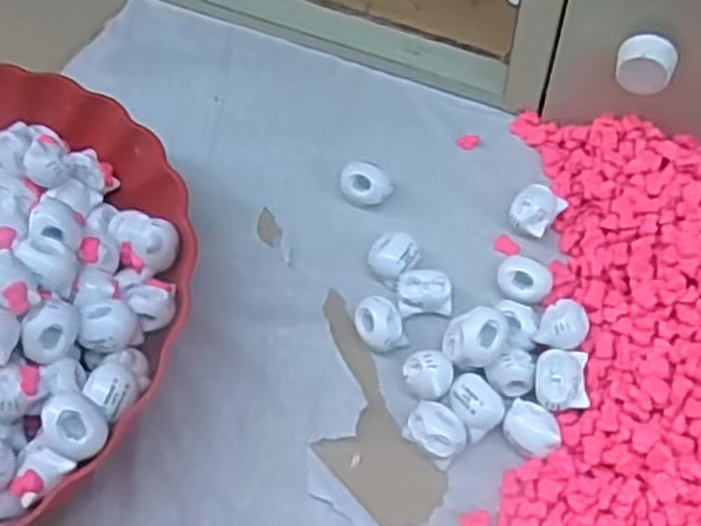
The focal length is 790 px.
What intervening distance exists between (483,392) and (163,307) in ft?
0.47

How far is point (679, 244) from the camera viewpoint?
13.48 inches

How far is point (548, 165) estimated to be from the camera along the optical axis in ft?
1.36

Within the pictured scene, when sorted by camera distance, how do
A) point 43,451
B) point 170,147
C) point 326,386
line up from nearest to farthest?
1. point 43,451
2. point 326,386
3. point 170,147

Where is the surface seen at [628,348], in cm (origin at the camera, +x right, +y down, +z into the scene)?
(12.0, 3.7, 33.8)

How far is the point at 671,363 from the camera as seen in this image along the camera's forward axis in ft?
1.07

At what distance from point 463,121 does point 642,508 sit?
0.22m

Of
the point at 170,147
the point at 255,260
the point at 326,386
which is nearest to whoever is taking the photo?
the point at 326,386

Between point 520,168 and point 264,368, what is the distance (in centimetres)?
17.2

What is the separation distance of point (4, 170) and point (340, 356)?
0.18 metres

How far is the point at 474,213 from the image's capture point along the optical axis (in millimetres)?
404

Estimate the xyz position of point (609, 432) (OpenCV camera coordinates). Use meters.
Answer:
(0.108, 0.071, 0.326)

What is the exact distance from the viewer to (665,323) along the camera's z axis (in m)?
0.34

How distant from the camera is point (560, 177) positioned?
407 mm

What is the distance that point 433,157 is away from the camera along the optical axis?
423 millimetres

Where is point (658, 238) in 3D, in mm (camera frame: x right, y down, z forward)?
(140, -11, 355)

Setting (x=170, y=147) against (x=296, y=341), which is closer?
(x=296, y=341)

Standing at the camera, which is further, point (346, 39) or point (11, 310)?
point (346, 39)

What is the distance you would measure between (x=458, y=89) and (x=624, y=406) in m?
0.20

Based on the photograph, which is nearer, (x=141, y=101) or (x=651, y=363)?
(x=651, y=363)

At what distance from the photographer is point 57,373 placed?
31.9 cm

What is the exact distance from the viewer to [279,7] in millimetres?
467

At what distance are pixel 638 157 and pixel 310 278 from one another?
0.17 m
